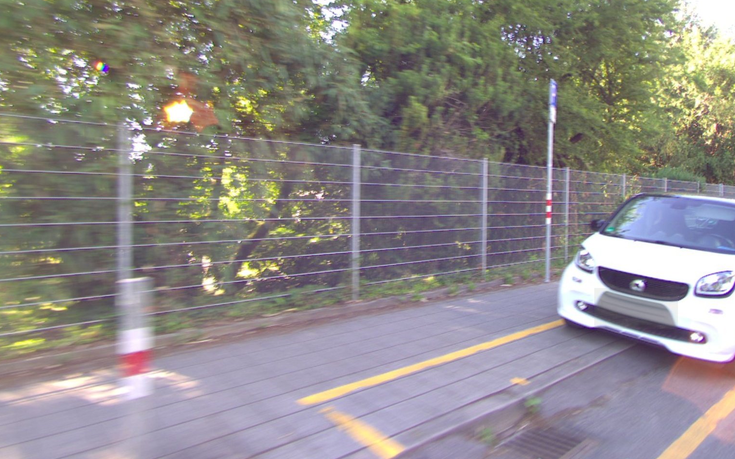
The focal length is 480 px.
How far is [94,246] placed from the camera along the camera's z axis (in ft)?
14.1

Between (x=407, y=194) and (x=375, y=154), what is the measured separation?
2.97ft

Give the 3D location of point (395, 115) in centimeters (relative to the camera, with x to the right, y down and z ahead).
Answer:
(42, -162, 700)

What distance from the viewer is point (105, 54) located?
4185 millimetres

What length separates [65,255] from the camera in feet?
14.6

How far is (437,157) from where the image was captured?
24.5ft

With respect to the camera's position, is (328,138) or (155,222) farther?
(328,138)

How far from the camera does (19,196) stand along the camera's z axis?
4.23m

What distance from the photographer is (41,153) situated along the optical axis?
4482mm

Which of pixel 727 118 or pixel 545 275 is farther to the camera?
pixel 727 118

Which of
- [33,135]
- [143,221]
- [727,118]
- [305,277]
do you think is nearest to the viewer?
[33,135]

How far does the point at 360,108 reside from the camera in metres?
5.96

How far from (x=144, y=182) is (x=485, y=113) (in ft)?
17.2

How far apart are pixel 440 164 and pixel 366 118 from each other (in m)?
2.62

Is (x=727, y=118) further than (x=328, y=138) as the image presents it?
Yes

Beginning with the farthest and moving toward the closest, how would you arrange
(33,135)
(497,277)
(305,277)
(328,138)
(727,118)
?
(727,118) > (305,277) > (497,277) > (328,138) > (33,135)

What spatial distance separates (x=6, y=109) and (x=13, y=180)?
32.1 inches

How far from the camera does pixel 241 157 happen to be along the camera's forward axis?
548cm

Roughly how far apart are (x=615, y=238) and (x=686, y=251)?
66cm

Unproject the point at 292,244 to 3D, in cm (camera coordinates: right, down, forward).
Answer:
(-181, 34, 1172)

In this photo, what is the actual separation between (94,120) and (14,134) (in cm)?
57

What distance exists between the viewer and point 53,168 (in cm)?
444

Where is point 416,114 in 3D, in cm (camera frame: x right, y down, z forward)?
(67, -151, 649)
